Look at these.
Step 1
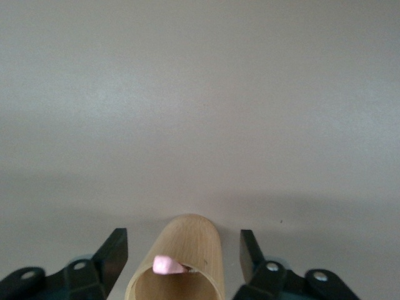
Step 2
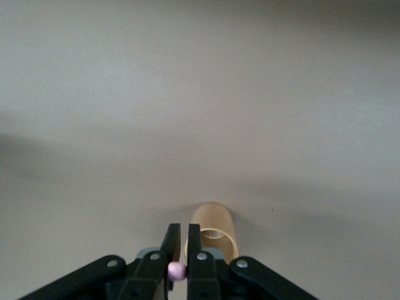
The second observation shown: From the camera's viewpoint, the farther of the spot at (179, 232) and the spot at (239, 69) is the spot at (239, 69).
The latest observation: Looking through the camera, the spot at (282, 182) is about 47.3 cm away.
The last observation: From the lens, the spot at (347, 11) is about 43.2 cm away.
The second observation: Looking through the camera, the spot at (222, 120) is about 46.5 cm away.
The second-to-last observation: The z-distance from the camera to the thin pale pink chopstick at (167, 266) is 11.7 cm.
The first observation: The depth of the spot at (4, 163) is 32.8 cm.
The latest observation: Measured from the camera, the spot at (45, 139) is 48.7 cm away.
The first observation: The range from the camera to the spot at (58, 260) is 33.0 cm.
